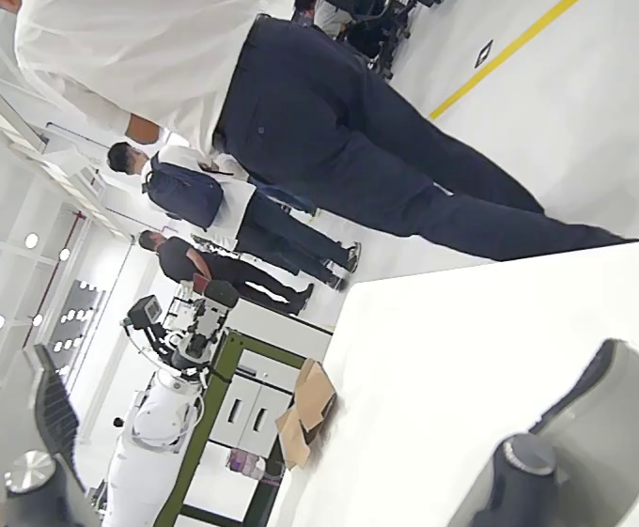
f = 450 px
What's the depth to point x=490, y=127, in metres? 2.10 m
How far apart are point x=490, y=127 and point x=588, y=79 in real space, point to point, in metres? 0.56 m
what is distance of point x=539, y=44 to the camera
(Unit: metres) 1.99 m
How far apart, point to point, are point x=496, y=359 and point x=458, y=355, in metres? 0.06 m
How much distance lies between point x=593, y=53 and point x=448, y=332, point to point, in metres? 1.56 m
How much more distant than point x=458, y=355 is point x=588, y=79, in metres? 1.08 m
